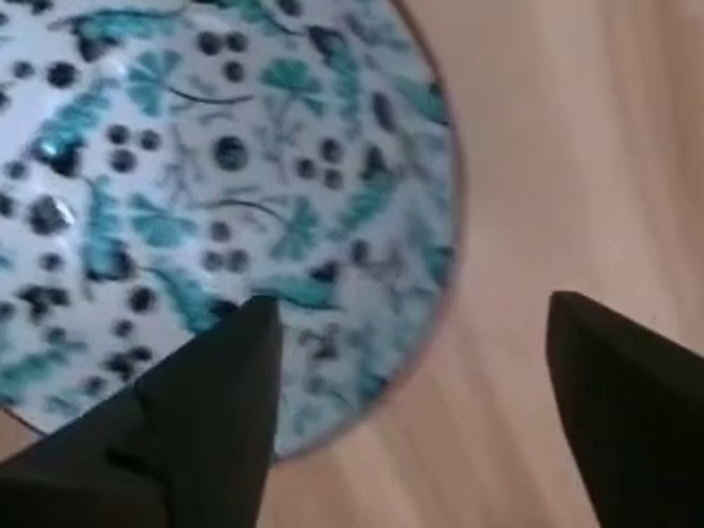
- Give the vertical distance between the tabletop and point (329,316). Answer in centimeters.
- 0.0 centimetres
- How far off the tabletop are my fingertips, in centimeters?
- 7.3 centimetres
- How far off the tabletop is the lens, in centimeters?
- 17.6 centimetres
